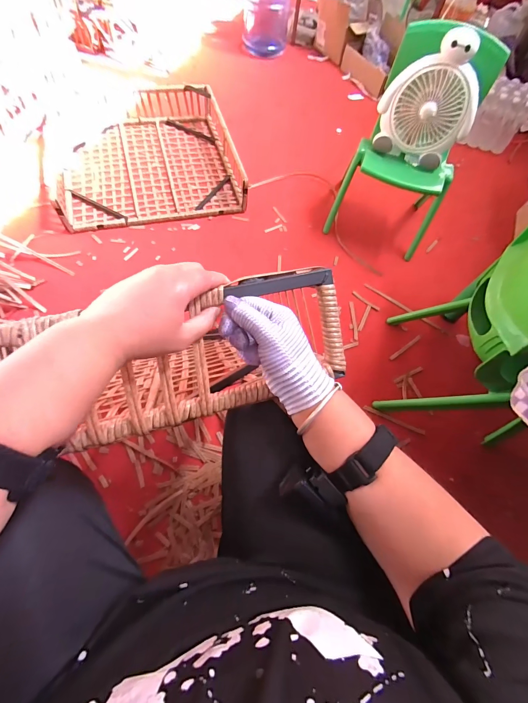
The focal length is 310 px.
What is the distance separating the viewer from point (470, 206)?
52.85 inches

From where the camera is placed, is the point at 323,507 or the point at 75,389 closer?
the point at 75,389

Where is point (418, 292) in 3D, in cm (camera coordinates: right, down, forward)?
(53.5, -20.4, 105.8)

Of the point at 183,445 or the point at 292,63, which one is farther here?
the point at 292,63

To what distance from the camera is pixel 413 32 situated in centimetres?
86.2

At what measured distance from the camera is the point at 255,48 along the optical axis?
1.902 meters

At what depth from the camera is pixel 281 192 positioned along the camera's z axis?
1292 millimetres

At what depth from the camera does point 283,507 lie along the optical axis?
29.3cm

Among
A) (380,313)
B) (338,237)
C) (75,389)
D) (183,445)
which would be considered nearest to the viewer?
(75,389)

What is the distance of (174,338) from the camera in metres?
0.263

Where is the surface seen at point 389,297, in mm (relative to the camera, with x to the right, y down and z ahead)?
(436, -187, 1066)

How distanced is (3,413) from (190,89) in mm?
1740

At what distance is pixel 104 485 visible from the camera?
0.747 m

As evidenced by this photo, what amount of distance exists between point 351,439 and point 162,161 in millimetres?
1497

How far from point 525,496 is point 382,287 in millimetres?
711

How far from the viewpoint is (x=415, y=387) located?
3.018 ft

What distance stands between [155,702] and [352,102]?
2.301 meters

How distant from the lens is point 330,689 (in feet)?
0.512

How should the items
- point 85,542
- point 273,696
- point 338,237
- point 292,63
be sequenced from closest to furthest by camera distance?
1. point 273,696
2. point 85,542
3. point 338,237
4. point 292,63

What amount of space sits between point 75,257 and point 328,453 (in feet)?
3.735

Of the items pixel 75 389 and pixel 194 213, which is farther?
pixel 194 213

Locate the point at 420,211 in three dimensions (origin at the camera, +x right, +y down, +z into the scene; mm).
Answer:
(662, -591, 1295)

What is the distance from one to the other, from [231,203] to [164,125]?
0.631 m
